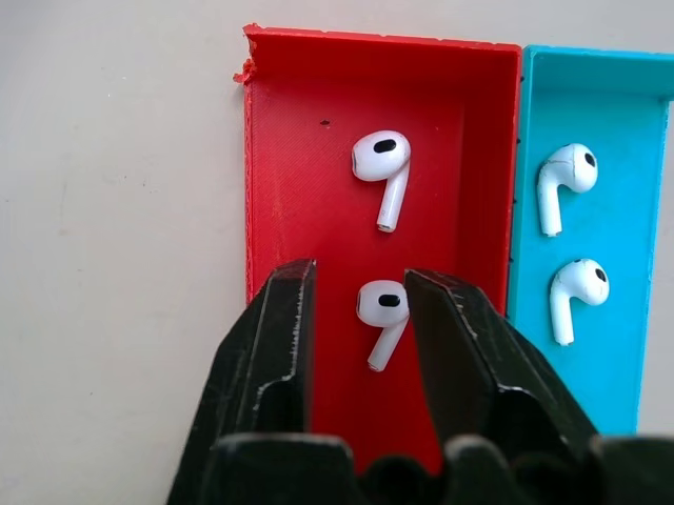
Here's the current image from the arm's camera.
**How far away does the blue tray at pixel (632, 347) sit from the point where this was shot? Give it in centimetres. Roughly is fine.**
15 centimetres.

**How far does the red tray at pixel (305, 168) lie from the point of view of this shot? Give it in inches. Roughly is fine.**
5 inches.

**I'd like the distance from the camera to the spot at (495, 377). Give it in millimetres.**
61 millimetres.

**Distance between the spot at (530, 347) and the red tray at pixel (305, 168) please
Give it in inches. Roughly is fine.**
4 inches.

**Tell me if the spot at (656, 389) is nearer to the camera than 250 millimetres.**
Yes.

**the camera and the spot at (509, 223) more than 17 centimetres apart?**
No.

